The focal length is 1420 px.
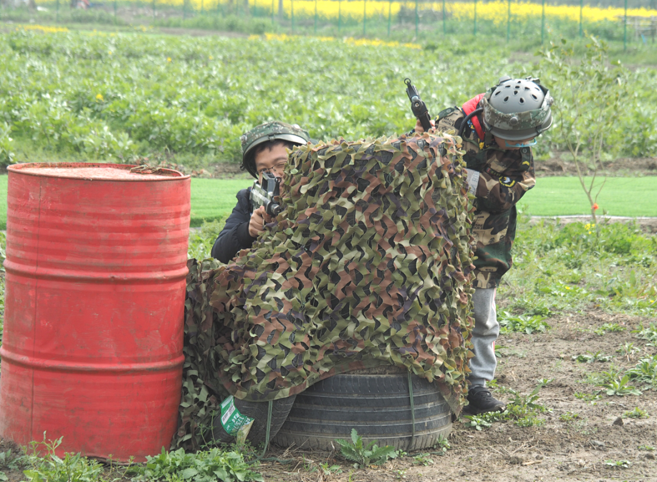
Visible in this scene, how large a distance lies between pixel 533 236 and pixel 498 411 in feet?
28.1

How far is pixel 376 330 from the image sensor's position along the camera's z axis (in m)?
6.21

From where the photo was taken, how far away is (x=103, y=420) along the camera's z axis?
6.02 metres

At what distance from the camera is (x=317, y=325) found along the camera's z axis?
6.24 m

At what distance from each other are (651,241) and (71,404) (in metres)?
11.1

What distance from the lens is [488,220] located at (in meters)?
8.10

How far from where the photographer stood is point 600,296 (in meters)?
12.8

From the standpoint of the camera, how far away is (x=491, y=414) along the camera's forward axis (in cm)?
781

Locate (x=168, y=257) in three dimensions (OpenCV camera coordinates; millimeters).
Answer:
(-688, 69, 6117)

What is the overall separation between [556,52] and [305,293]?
11.5 meters

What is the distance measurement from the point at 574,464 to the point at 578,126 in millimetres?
15007

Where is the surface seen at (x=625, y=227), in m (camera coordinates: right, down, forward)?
(3.47, -0.15, 16.58)

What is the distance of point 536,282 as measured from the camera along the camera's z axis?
13.3 metres

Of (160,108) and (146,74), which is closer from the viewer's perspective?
(160,108)

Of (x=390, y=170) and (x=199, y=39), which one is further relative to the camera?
(x=199, y=39)

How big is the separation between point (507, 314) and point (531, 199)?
35.6ft

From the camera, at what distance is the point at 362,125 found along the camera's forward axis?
100 ft

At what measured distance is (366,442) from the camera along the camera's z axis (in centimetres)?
639

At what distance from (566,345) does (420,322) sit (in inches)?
171

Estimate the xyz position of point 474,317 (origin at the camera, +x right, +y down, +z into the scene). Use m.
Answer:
(0.86, 0.45, 8.34)

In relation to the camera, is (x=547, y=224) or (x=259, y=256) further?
(x=547, y=224)

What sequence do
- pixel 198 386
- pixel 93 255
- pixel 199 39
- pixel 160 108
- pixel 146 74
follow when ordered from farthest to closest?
pixel 199 39
pixel 146 74
pixel 160 108
pixel 198 386
pixel 93 255

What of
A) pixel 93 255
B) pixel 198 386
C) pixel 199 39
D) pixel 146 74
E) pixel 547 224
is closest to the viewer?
pixel 93 255
